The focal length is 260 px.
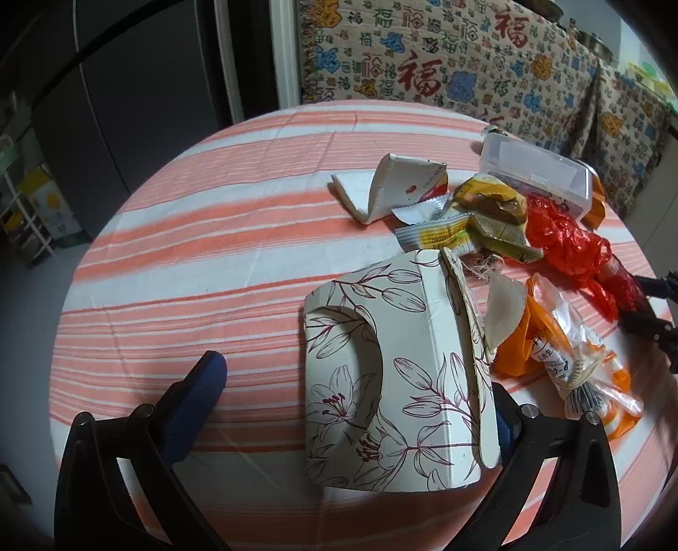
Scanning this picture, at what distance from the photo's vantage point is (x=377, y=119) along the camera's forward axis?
28.9 cm

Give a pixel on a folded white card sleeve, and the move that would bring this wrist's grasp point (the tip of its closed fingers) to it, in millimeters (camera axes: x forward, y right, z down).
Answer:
(381,186), offset (5, 25, -85)

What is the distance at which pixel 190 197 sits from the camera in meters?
0.186

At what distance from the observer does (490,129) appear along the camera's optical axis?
0.753 feet

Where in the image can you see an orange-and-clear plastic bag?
[568,352]

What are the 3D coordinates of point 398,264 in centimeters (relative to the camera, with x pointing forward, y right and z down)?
(9.6, 2.3, -0.6)

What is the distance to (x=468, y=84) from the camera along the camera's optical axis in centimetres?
49.8

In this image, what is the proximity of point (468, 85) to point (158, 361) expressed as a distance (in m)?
0.830

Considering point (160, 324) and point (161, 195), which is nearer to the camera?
point (160, 324)

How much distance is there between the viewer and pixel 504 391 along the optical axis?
0.253ft

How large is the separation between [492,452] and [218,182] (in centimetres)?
24.5

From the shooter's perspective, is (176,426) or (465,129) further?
(465,129)

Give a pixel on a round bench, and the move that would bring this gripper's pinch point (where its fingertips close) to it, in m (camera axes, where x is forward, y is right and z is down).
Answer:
(211, 237), offset (0.027, -0.082, -0.063)

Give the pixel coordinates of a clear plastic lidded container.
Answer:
(542, 173)

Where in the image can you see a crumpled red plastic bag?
(563, 241)

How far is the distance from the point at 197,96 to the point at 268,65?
0.650ft

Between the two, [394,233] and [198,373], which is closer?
[198,373]

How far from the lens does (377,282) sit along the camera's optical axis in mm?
97

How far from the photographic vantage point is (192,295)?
5.13 inches

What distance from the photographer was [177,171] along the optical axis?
0.708 ft

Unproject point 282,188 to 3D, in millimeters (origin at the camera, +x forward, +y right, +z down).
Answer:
(188, -41, -69)

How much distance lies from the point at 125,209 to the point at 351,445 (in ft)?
0.861
